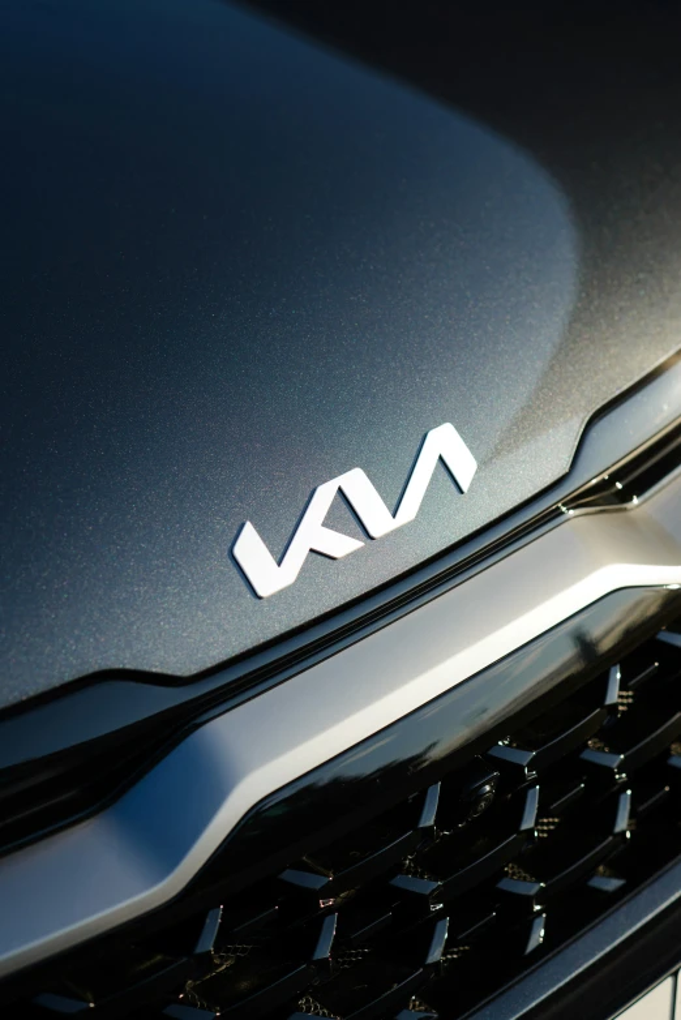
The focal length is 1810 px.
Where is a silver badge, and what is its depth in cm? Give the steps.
Pixel: (360, 505)
Opposite edges: (245, 573), (467, 448)
Apparent span = √((467 − 245)² + (573 − 448)²) = 255 px
True span ≈ 15.5 cm
Depth = focal length × true span / apparent span = 1810 × 15.5 / 255 = 110.0 cm
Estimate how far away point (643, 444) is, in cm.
122.0
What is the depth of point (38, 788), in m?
1.017
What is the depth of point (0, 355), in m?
1.111
